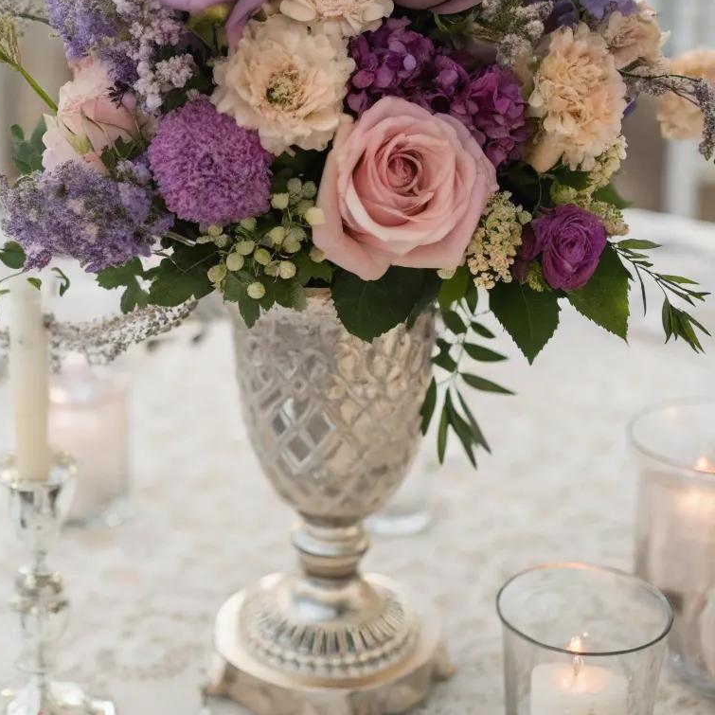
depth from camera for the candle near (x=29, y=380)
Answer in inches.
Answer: 38.6 inches
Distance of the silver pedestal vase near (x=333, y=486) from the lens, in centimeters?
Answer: 100.8 centimeters
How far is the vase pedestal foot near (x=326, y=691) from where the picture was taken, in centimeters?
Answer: 100.9 centimeters
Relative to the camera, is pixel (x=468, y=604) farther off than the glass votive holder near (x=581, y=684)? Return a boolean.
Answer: True
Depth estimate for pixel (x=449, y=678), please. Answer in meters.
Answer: 1.057 meters
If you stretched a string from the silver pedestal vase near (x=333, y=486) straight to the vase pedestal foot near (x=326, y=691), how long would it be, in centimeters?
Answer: 9.2 centimeters
